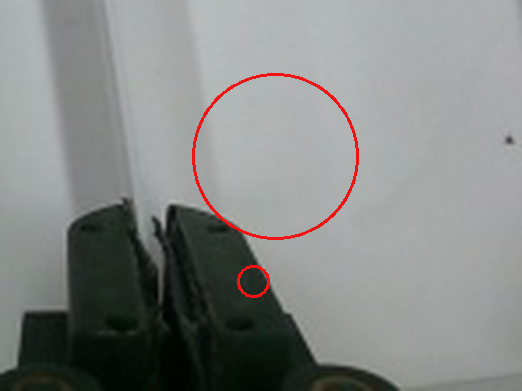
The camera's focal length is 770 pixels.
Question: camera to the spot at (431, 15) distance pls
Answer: 19.0 centimetres

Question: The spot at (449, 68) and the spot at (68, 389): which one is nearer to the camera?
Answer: the spot at (68, 389)

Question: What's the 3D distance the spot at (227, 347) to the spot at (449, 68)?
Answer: 12.9 centimetres

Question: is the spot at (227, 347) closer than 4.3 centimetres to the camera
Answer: nope

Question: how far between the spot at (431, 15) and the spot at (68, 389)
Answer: 14.5 centimetres

